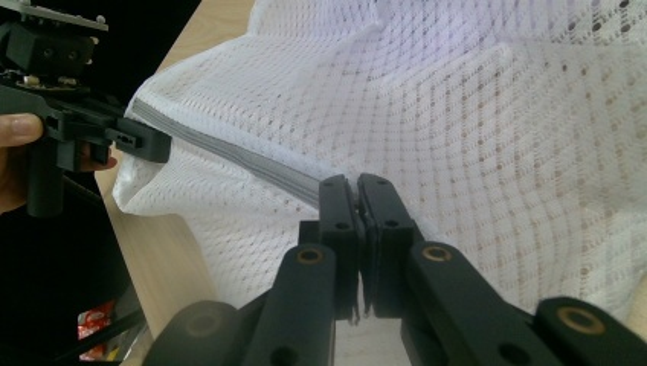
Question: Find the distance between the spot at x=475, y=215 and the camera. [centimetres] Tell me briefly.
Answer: It's roughly 11.1 cm from the lens.

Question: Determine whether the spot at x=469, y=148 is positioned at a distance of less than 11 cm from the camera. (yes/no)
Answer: no

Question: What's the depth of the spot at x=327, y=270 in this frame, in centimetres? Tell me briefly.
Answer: 6.2 cm from the camera.

